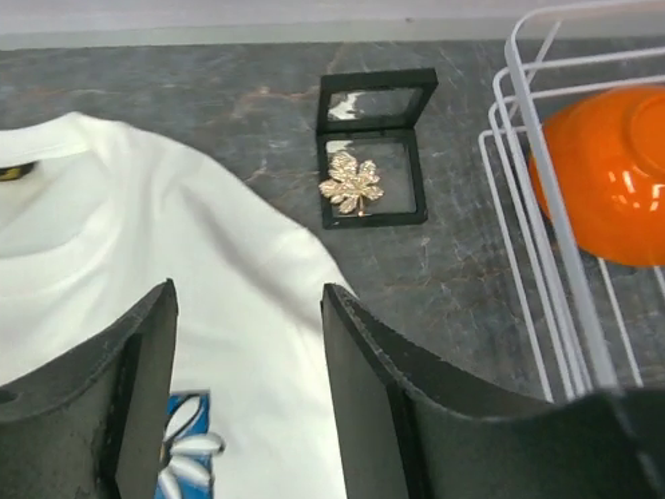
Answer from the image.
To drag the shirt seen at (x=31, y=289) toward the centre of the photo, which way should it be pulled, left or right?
right
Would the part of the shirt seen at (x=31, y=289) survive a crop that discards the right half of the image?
yes
